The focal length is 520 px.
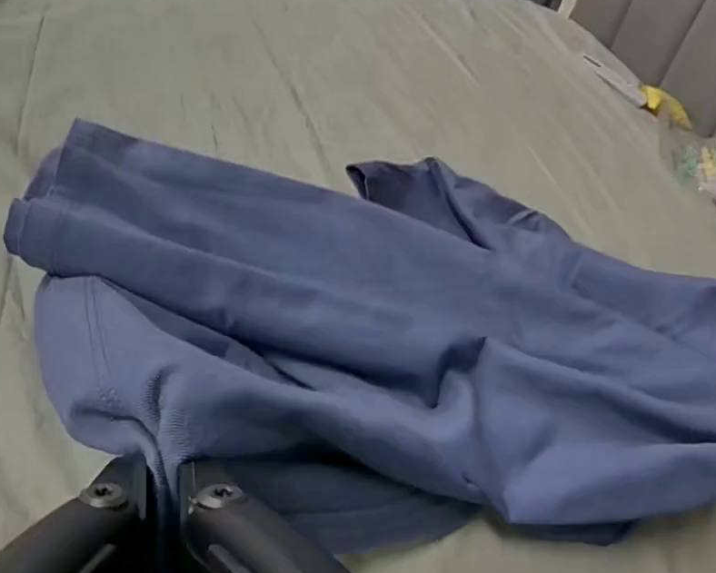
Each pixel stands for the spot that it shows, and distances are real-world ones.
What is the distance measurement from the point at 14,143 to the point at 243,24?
11.83 inches

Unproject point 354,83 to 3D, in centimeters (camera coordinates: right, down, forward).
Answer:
(0.5, -19.0, 47.4)

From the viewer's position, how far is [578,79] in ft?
2.581

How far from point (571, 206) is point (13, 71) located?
0.510 meters

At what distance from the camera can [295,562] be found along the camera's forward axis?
0.244 ft

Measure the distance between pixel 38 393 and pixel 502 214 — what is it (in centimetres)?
32.1

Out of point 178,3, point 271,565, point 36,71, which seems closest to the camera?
point 271,565

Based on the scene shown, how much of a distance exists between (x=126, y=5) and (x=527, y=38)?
68.5 cm

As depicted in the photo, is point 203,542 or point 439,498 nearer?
point 203,542

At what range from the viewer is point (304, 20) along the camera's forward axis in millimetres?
540

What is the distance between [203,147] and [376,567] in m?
0.273

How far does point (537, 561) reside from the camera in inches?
9.89

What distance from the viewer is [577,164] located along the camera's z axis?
22.08 inches

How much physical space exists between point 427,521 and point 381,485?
0.127 ft

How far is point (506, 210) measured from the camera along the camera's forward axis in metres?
0.380

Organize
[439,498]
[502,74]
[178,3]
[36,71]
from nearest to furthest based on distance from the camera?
1. [439,498]
2. [36,71]
3. [178,3]
4. [502,74]

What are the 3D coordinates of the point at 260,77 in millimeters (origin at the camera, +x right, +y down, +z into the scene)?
(-77, -181, 420)

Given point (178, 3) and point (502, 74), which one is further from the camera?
point (502, 74)

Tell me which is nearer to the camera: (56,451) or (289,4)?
(56,451)

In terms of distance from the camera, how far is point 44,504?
6.52 inches

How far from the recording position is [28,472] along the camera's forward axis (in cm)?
16.9

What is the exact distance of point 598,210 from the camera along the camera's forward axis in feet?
1.683

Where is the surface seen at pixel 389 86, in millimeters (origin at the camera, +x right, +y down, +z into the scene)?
(40, -194, 497)
